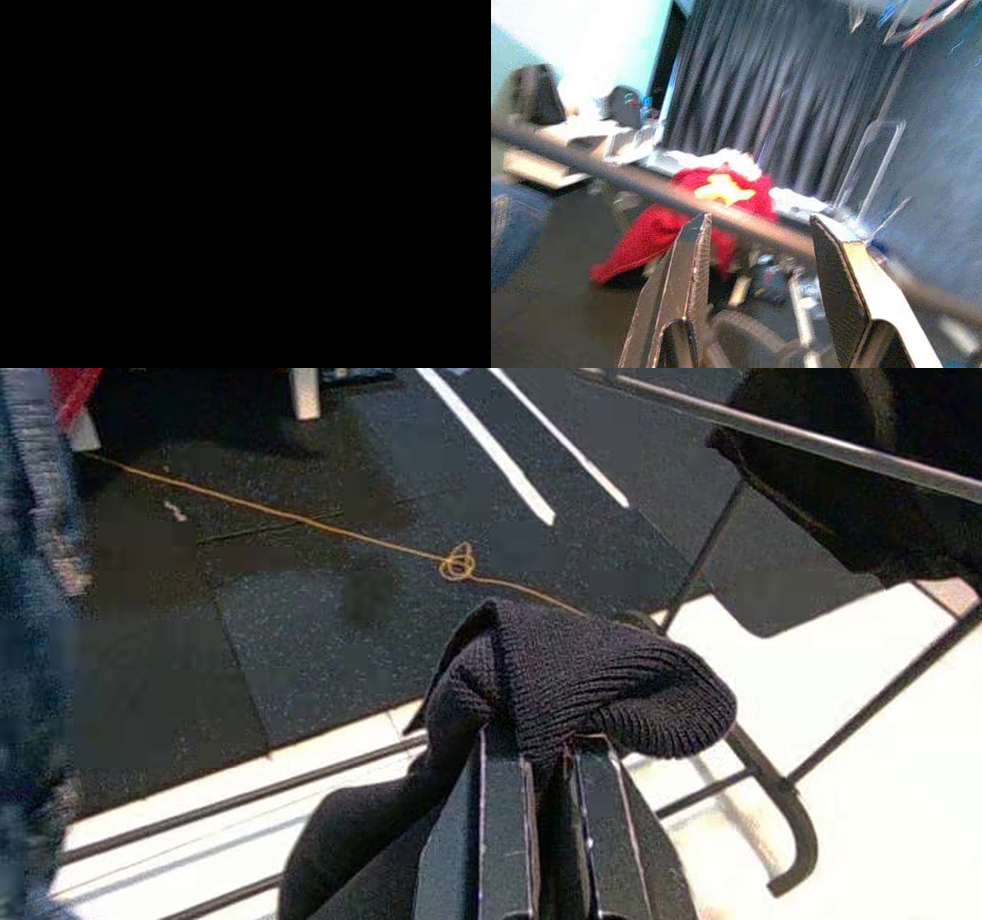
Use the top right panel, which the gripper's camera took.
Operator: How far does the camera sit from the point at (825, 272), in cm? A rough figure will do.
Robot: 9 cm
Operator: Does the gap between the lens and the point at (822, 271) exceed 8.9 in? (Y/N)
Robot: N
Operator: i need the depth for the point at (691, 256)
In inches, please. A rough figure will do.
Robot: 3 in
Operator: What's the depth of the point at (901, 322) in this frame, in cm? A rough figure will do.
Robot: 7 cm
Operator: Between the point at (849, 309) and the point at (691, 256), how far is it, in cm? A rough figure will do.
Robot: 4 cm
